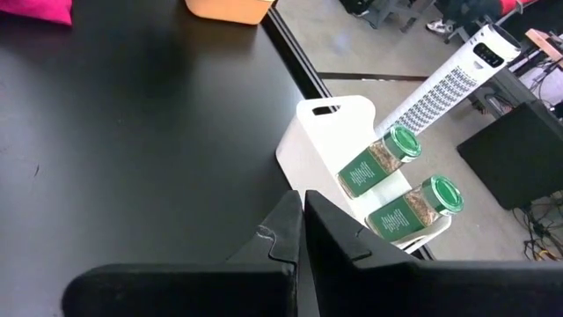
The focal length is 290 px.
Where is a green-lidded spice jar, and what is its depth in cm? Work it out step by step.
Location: (396, 149)
Edges: (368, 147), (387, 174)
Apparent size = sqrt((387 - 368)^2 + (174 - 147)^2) = 33 px
Real size: about 3.9 cm
Depth = focal length * real size / apparent size = 290 * 3.9 / 33 = 34.3 cm
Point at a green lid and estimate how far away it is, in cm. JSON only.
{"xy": [442, 195], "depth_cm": 29.8}
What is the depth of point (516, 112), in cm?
194.3
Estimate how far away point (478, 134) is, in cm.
216.8
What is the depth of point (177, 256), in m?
0.265
